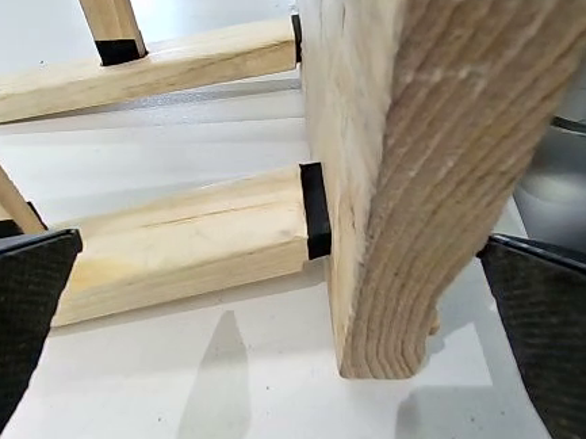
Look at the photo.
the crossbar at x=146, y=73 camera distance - 245 millimeters
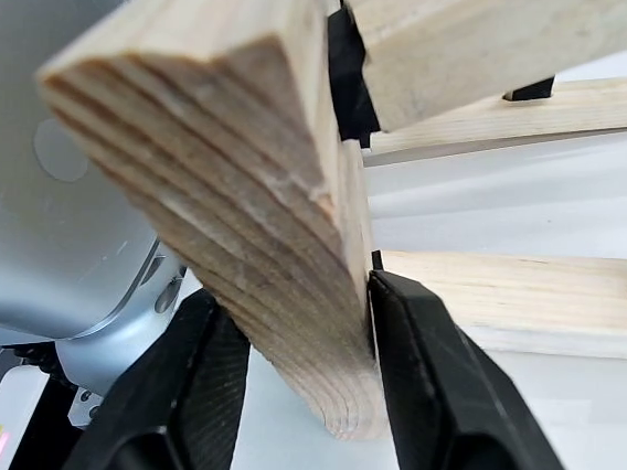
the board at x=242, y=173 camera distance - 53 millimeters
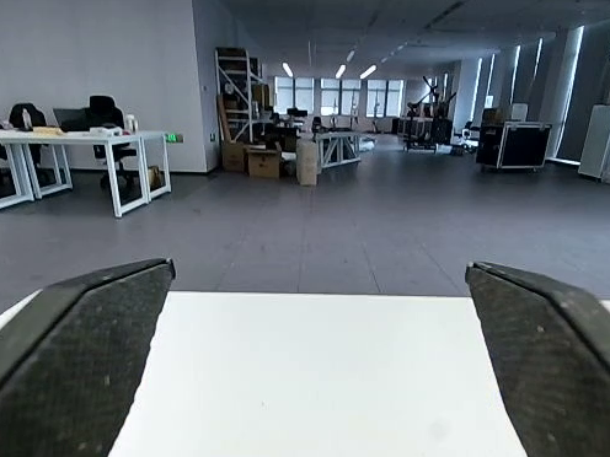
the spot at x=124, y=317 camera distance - 78 millimeters
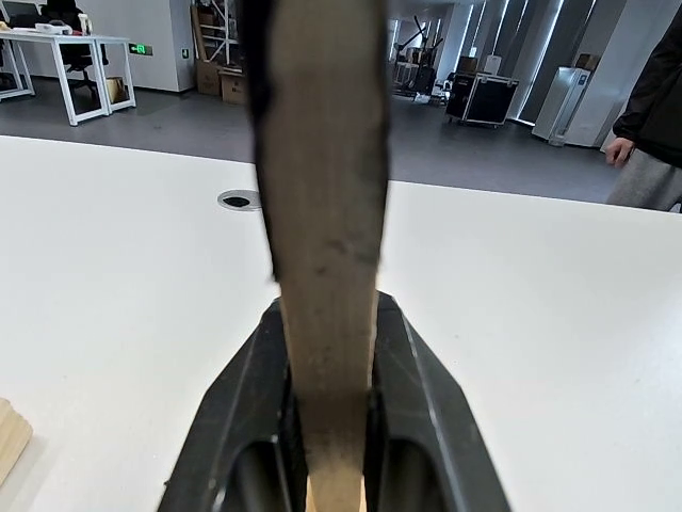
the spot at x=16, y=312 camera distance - 201 millimeters
